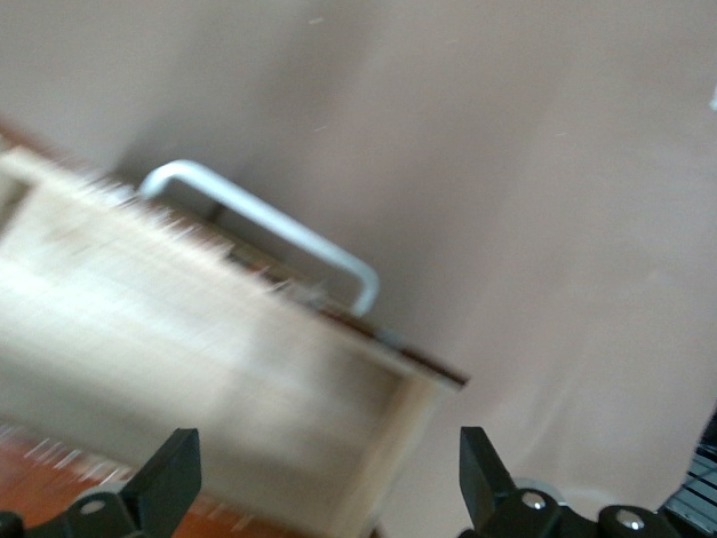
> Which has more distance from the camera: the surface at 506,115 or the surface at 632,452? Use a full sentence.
Seen from the camera, of the surface at 632,452 and the surface at 506,115 the further one is the surface at 632,452.
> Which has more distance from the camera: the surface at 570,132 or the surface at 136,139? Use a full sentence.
Seen from the camera, of the surface at 136,139 and the surface at 570,132 the further one is the surface at 570,132.
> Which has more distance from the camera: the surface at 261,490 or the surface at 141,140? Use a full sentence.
Seen from the camera, of the surface at 141,140 and the surface at 261,490 the further one is the surface at 141,140.
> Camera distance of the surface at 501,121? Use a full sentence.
The camera sees the surface at 501,121 at a depth of 0.501 m.
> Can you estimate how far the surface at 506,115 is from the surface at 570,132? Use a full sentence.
The straight-line distance between the surface at 570,132 and the surface at 506,115 is 0.089 m.
